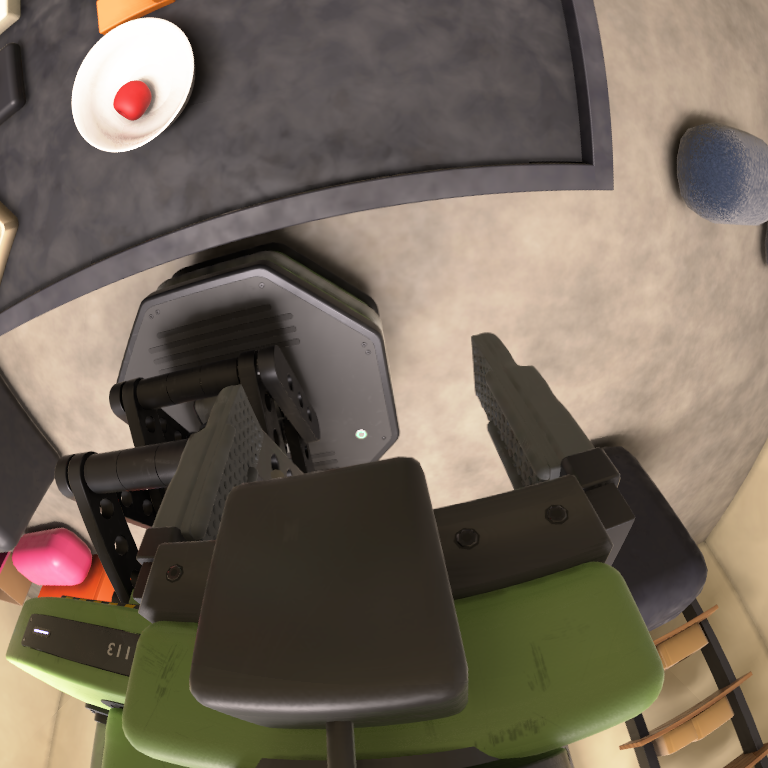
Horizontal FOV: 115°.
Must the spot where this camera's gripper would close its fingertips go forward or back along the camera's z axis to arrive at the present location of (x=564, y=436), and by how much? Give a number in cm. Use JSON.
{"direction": "back", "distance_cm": 6.5}

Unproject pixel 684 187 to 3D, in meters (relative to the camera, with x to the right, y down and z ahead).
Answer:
(0.713, -0.466, 0.629)

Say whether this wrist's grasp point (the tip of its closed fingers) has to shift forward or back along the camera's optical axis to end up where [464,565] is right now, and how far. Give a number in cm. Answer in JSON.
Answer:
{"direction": "back", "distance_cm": 9.8}

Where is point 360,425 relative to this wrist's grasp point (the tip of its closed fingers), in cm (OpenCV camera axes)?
(-3.3, 7.4, 53.3)

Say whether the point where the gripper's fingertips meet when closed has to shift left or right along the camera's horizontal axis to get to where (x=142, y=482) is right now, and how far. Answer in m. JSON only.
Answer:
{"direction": "left", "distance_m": 0.224}

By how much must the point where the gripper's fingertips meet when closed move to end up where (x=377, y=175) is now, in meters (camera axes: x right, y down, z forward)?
(0.003, -0.213, 0.192)

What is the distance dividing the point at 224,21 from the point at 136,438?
51.3 centimetres

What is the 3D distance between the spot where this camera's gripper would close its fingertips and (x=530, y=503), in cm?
10.0

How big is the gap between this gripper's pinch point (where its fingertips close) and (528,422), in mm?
76

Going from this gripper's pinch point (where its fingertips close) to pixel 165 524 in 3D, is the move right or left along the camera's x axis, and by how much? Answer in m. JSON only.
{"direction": "left", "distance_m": 0.052}

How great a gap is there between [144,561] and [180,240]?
1.160 ft

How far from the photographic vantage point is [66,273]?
352 mm

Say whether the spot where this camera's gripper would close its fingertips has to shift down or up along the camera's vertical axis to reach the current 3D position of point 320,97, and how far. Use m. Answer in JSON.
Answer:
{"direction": "up", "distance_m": 0.282}

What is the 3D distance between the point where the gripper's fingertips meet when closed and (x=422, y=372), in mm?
783

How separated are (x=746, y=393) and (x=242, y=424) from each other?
1.928 m

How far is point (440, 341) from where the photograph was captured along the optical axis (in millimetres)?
892

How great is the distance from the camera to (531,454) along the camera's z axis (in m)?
0.093

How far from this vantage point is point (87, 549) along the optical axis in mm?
1202

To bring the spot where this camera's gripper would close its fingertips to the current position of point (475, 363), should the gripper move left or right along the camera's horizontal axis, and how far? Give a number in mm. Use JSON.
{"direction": "right", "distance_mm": 47}

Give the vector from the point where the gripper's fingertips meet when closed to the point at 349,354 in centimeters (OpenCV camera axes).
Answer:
(-4.5, -4.9, 45.4)
